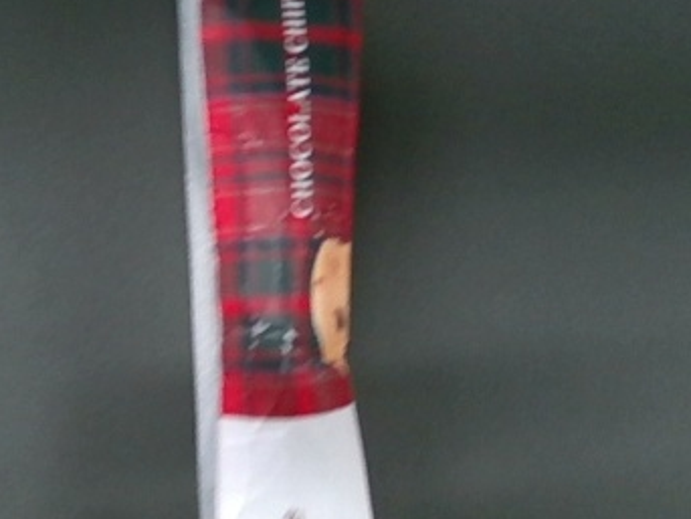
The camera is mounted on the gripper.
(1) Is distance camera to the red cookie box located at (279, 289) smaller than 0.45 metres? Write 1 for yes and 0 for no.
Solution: 1
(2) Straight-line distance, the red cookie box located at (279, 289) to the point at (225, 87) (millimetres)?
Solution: approx 48 millimetres
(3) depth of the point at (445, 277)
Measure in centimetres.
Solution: Somewhere near 28.4 centimetres.
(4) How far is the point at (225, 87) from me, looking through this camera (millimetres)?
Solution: It's roughly 181 millimetres from the lens.
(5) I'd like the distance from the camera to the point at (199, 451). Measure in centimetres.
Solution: Looks like 25.2 centimetres.
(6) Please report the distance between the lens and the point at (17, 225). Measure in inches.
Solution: Roughly 9.6 inches.
